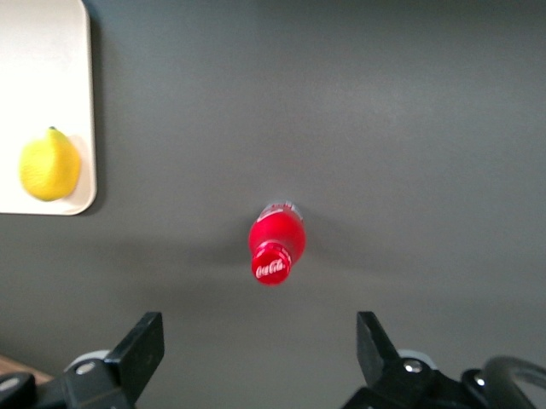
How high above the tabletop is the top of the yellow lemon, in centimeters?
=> It reaches 4.5 centimetres.
